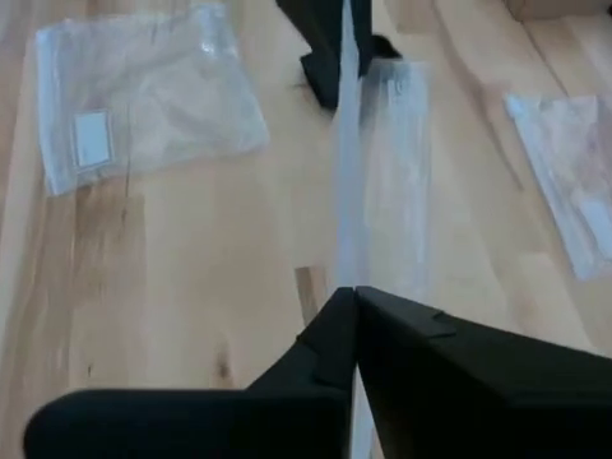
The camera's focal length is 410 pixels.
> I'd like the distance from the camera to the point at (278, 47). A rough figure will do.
35 centimetres
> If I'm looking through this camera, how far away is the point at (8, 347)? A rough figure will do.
23 centimetres
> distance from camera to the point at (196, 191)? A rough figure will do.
28 centimetres
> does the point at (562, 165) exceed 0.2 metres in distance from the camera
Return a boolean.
True
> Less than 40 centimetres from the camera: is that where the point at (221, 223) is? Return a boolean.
True
